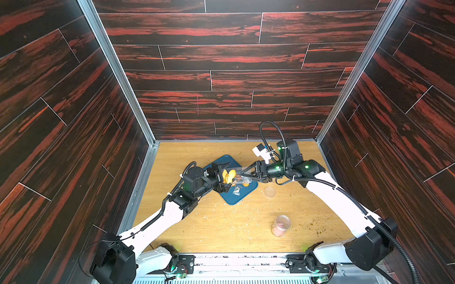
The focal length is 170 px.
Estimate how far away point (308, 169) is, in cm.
53.7
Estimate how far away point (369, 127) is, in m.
0.809
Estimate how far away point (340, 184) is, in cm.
101.8
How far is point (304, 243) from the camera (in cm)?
81.0
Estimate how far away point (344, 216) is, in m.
0.456
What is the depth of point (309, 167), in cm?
53.9
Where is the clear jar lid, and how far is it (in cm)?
(269, 191), 97.3 cm
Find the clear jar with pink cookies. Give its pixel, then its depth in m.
(282, 223), 0.825 m
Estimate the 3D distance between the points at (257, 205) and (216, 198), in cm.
22.4
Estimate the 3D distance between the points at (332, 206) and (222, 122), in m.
0.811
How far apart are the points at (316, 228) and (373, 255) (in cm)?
48.3
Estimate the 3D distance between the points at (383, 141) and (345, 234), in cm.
46.1
